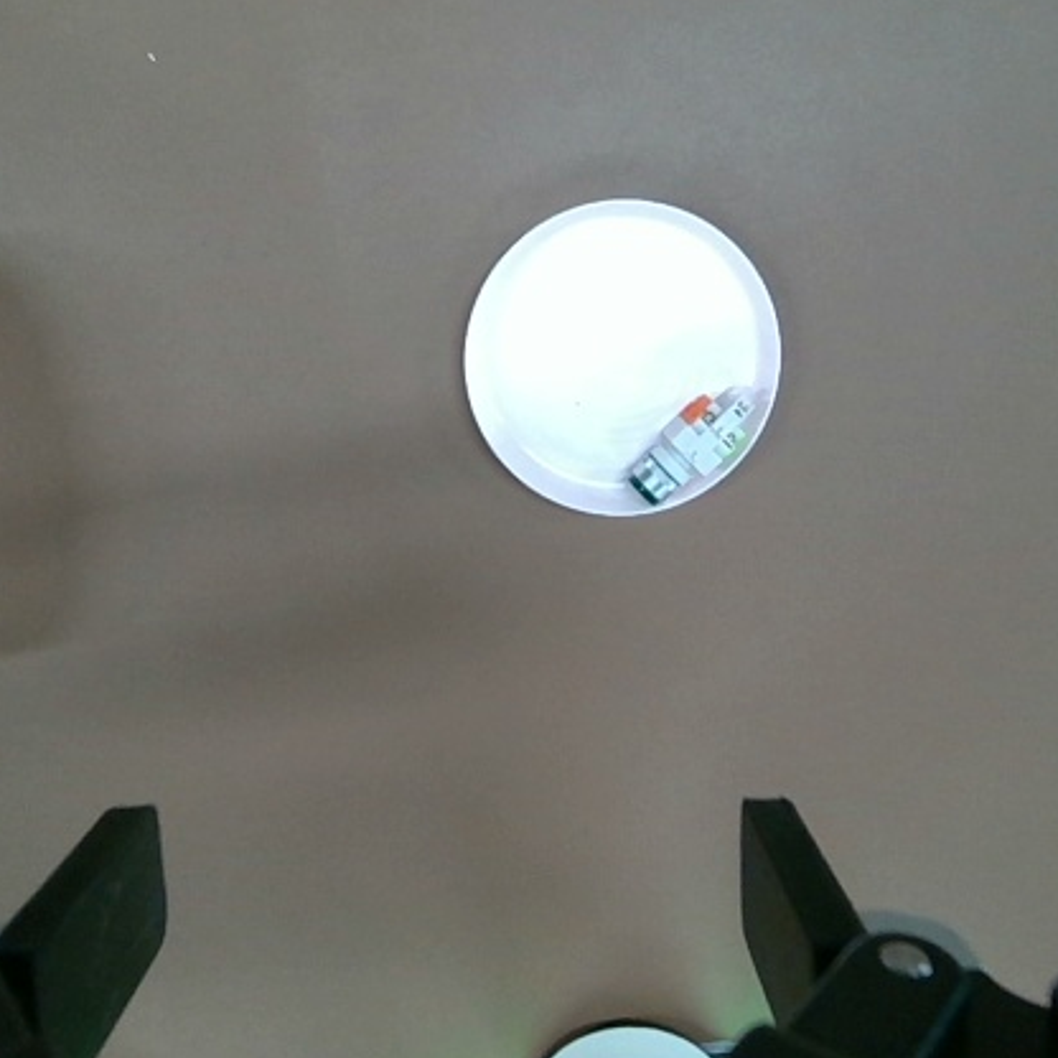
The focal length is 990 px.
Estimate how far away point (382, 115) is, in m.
0.566
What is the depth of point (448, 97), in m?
0.564
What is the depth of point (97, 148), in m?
0.570
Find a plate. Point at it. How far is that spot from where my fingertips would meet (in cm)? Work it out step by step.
Where the fingertips would meet: pixel (452, 819), depth ≈ 16.4 cm
Plate: pixel (626, 311), depth ≈ 58.3 cm
Forward = object depth - fingertip depth = 58.3 - 16.4 = 41.9 cm
Right of the fingertips ≈ 7.6 cm
Down from the fingertips ≈ -14.9 cm
Straight-line distance = sqrt(forward^2 + right^2 + down^2) = sqrt(41.9^2 + 7.6^2 + (-14.9)^2) = 45.1 cm
